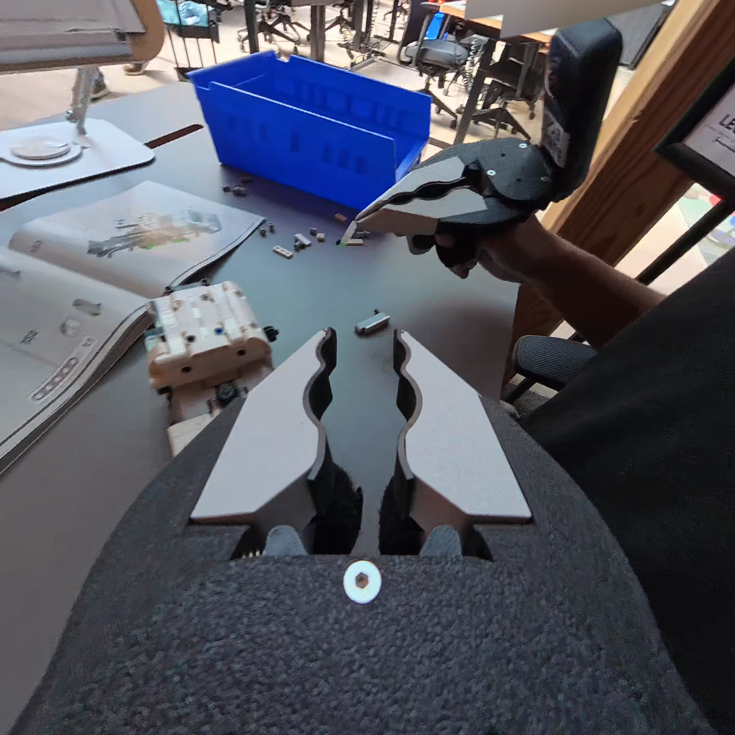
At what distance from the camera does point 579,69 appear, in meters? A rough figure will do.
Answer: 0.18 m
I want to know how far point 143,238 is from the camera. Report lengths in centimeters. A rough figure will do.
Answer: 34 cm
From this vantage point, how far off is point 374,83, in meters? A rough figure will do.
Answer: 0.49 m
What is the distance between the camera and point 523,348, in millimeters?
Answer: 416 mm
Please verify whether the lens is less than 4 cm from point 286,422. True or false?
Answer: false
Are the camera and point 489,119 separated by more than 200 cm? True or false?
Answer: true
